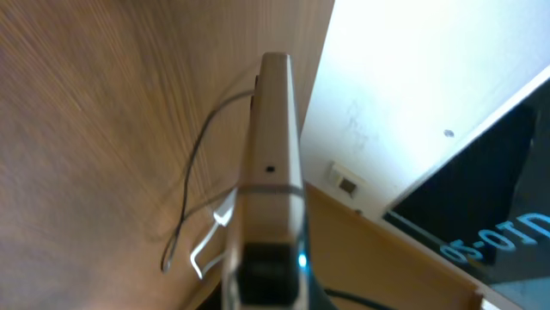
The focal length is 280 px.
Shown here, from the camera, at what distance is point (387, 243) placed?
1008 millimetres

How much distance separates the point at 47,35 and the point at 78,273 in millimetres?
284

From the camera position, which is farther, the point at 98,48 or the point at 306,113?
the point at 306,113

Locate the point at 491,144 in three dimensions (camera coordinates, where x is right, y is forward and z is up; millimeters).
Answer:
(450, 576, 24)

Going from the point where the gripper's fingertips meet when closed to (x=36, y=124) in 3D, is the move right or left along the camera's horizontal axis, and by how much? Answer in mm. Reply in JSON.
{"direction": "left", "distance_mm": 172}

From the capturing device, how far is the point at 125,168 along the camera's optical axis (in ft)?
0.995

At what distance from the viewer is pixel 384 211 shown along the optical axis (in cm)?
98.6

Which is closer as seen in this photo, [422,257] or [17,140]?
[17,140]

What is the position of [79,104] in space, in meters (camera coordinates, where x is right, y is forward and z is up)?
(-0.155, 0.219, 0.040)

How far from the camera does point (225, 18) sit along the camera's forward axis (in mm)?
310

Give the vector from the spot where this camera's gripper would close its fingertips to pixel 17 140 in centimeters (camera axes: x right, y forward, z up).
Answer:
(-18.1, 10.0, 4.4)

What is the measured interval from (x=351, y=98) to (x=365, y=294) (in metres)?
0.624

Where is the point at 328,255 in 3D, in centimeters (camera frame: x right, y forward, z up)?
(18.2, 95.3, -34.1)

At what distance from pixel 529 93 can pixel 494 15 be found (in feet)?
0.511

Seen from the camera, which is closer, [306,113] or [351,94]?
[351,94]

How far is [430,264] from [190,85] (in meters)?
1.034

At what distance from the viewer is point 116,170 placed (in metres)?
0.293

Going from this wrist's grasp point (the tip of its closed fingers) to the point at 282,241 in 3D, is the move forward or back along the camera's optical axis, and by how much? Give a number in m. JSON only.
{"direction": "back", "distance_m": 0.034}

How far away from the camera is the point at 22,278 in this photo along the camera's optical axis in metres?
0.266

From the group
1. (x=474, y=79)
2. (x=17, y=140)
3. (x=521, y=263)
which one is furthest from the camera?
(x=521, y=263)

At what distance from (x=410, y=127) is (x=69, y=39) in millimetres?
665

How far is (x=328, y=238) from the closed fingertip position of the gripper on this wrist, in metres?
0.951

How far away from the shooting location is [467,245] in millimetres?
856

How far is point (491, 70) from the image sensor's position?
0.479 metres

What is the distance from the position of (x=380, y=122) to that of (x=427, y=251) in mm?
588

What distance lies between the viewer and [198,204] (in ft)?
1.725

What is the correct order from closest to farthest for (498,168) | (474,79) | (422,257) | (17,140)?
1. (17,140)
2. (474,79)
3. (498,168)
4. (422,257)
